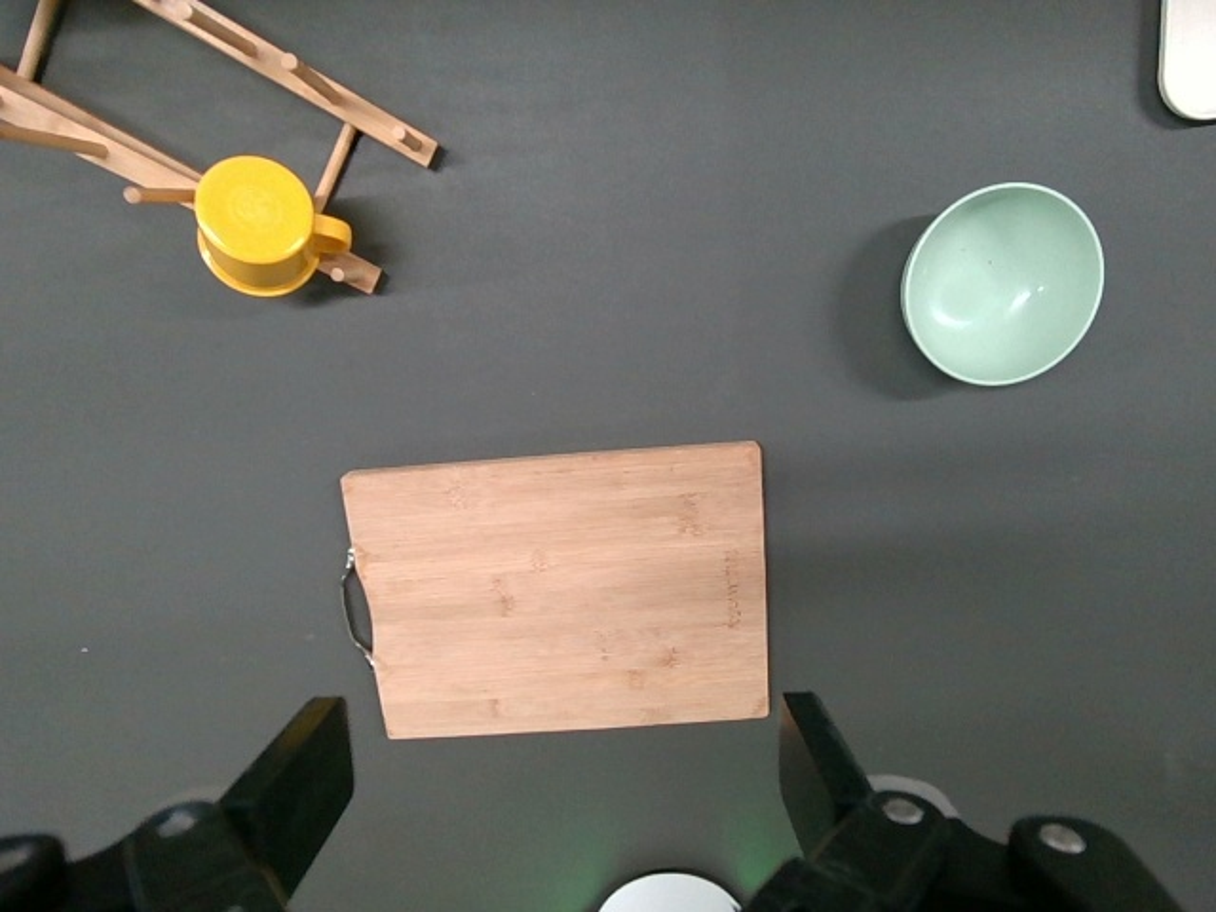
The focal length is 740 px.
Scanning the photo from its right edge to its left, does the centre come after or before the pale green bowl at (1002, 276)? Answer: After
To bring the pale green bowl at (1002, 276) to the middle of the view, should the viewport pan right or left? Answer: Right
